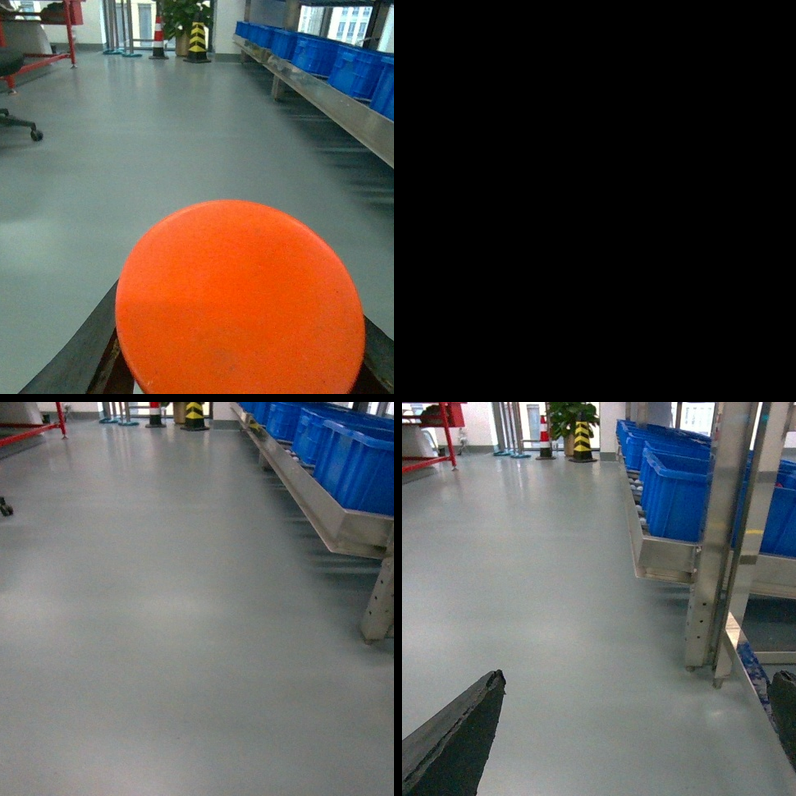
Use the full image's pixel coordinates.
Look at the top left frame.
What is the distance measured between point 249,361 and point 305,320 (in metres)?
0.01

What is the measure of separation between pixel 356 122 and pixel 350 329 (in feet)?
4.00

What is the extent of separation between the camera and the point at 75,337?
6.8 centimetres

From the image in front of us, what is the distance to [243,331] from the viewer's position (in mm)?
61

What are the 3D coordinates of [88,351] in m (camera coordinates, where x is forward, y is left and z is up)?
(0.063, 0.021, -0.030)

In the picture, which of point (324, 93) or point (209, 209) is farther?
point (324, 93)

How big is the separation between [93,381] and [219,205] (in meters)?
0.04

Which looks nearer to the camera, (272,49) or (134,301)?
(134,301)

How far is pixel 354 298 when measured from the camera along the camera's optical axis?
0.210ft

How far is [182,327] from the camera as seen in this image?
61 millimetres

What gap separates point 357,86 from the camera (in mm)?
1257

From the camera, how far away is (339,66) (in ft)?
4.56

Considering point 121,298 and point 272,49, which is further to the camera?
point 272,49

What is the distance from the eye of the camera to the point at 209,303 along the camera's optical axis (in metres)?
0.06

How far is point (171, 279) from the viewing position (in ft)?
0.21

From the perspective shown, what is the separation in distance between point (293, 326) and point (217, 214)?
0.03 metres

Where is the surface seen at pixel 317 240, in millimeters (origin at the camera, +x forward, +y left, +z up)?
(68, -24, -9)

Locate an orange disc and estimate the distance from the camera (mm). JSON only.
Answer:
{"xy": [240, 298], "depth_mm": 63}
